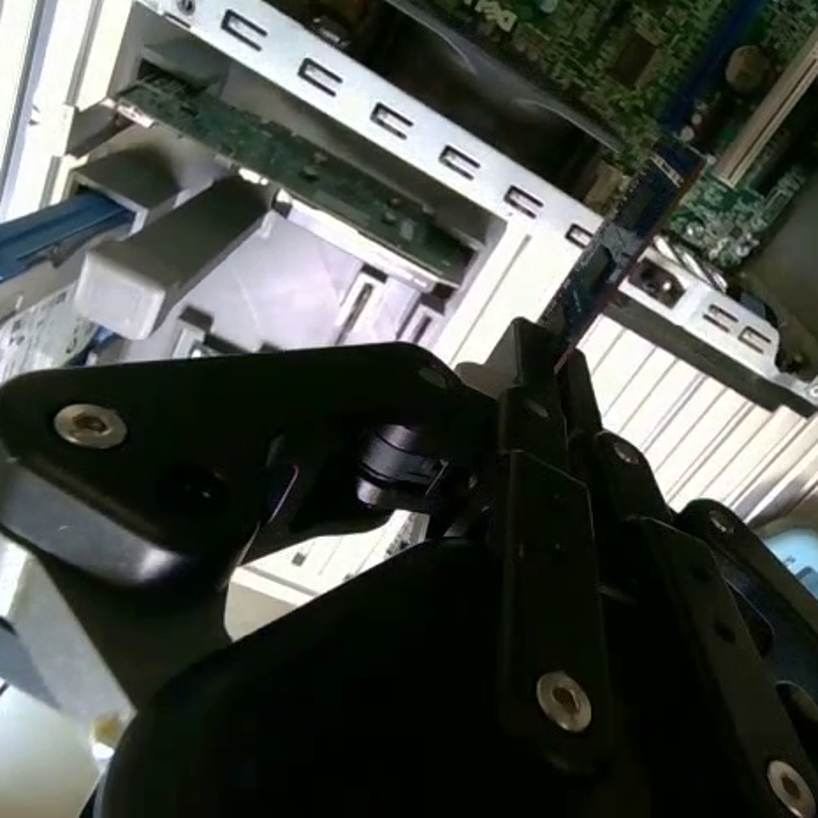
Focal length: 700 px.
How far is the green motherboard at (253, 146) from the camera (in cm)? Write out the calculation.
True size ≈ 15.9 cm
Endpoints: (136, 84), (467, 259)
Apparent size = √((467 - 136)² + (259 - 84)²) = 374 px
Distance = focal length × true size / apparent size = 700 × 15.9 / 374 = 29.8 cm
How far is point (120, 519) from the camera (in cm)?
6.5
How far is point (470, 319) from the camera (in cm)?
40.8
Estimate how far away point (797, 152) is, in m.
0.35
